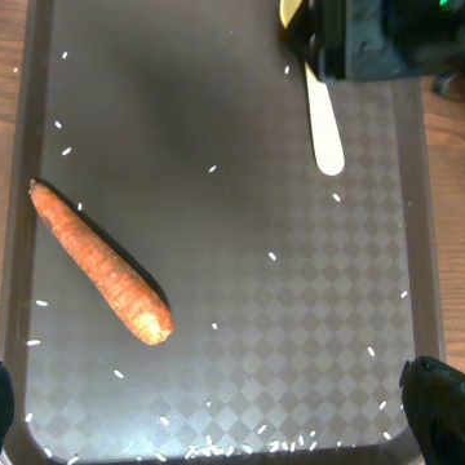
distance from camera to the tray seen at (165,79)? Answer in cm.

30.9 cm

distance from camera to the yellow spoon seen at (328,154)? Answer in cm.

31.9 cm

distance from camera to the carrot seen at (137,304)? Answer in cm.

24.8 cm

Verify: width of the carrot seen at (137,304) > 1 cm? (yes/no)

yes

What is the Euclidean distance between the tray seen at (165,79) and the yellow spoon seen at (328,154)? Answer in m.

0.134 m

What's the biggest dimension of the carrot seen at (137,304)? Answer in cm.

12.8 cm

